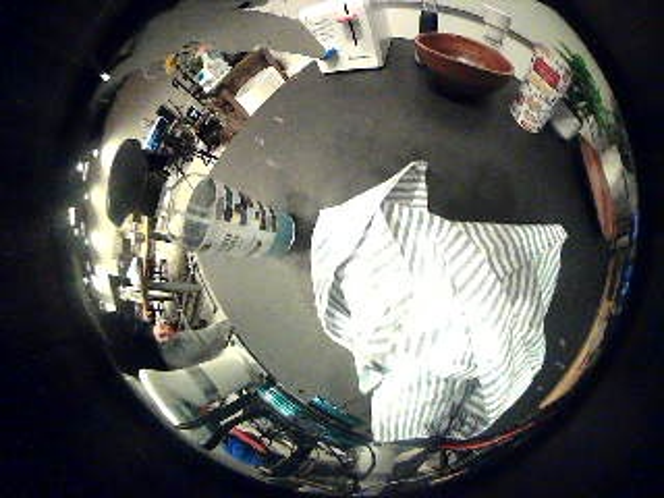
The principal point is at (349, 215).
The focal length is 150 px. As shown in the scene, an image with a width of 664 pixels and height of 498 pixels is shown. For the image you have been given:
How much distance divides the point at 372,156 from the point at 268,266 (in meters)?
0.22

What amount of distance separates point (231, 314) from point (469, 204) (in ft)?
1.38

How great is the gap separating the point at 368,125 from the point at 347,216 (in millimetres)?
161

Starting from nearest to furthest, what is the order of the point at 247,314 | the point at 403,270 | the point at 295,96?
the point at 403,270 → the point at 247,314 → the point at 295,96

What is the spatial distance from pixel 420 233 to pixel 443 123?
184 millimetres

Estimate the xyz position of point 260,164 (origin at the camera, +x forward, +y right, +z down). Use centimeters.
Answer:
(27.4, -18.3, -8.9)

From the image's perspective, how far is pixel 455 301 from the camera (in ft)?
0.37

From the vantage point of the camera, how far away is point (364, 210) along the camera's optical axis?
158 mm

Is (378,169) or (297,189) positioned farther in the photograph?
(297,189)

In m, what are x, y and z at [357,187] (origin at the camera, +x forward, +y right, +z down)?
(0.208, 0.007, -0.030)

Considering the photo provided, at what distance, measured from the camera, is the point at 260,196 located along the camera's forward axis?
0.25 meters

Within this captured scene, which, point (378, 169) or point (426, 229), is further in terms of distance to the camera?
point (378, 169)

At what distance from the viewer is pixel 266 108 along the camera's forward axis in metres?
0.34

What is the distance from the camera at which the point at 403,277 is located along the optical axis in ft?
0.34

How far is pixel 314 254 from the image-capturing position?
16.8 centimetres

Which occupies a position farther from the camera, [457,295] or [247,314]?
[247,314]

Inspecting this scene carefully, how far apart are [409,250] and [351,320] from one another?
97 mm

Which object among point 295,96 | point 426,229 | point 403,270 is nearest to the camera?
point 403,270

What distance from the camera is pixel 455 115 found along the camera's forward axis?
205 mm

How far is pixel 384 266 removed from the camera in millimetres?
118

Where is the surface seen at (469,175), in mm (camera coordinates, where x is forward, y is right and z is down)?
(175, 156, -46)

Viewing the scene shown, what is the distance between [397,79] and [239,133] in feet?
1.37

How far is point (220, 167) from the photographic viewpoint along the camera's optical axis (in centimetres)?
32.3
